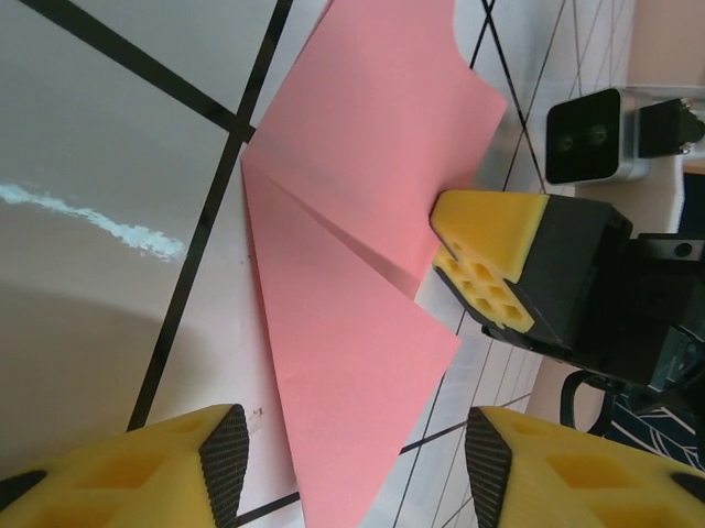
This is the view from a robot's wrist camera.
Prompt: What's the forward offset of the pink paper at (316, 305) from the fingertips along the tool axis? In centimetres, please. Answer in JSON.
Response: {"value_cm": 3.9}

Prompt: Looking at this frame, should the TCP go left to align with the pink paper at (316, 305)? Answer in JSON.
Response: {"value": true}

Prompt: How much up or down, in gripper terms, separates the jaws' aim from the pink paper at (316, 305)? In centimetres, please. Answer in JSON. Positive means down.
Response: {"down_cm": -0.6}

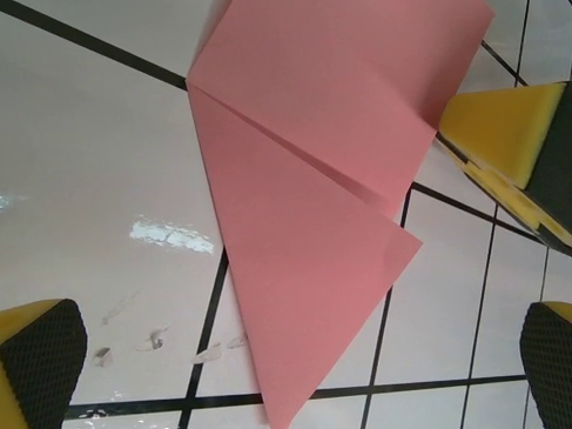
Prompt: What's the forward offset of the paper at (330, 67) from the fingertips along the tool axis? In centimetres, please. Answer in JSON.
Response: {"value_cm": 9.9}

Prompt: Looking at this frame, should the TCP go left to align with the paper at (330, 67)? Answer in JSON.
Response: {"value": false}

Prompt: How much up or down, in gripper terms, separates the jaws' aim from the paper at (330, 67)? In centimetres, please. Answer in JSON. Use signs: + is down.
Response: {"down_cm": -2.4}

